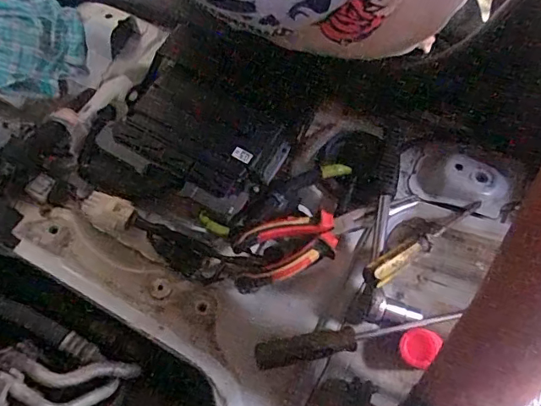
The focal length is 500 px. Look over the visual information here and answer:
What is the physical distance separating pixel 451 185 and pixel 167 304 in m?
0.334

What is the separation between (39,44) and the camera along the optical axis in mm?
566

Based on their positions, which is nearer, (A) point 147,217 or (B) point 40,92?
(A) point 147,217

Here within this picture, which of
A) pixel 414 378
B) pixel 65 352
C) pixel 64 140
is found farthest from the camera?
pixel 64 140

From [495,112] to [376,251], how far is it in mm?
207

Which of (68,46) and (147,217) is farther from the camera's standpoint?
(68,46)

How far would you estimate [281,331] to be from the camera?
47.3 centimetres

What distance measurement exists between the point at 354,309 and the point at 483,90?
0.910 ft

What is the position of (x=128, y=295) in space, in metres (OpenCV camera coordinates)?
(-0.135, 0.088, 0.474)

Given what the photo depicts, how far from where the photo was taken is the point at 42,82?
23.43 inches

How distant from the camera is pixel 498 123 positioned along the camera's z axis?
533mm

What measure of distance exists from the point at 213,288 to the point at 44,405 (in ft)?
0.581

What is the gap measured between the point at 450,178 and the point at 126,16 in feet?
1.412

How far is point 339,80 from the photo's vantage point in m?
0.587

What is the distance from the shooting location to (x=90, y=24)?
0.603m

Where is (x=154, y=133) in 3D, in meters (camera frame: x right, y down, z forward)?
(-0.134, -0.080, 0.575)

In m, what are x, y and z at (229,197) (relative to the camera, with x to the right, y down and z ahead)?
(-0.043, -0.006, 0.524)

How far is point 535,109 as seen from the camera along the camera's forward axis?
0.511 m

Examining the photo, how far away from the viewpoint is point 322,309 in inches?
18.97

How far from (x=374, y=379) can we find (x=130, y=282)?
243 mm

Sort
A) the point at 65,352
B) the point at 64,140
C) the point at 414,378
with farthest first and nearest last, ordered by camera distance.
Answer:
the point at 64,140 > the point at 65,352 > the point at 414,378

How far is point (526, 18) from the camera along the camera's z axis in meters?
0.510

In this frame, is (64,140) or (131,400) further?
(64,140)
